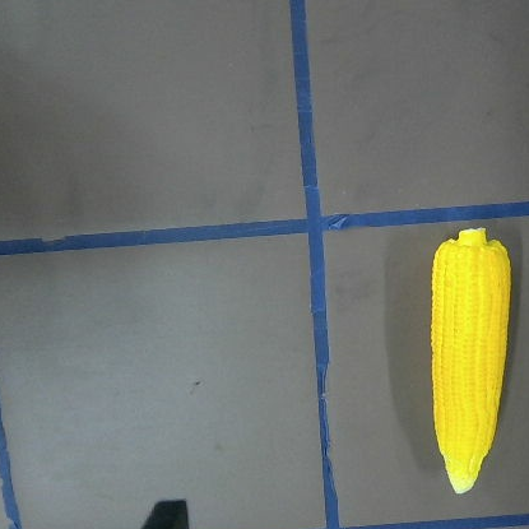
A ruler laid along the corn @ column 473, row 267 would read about 0.186 meters.
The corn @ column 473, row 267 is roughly 0.047 meters across.
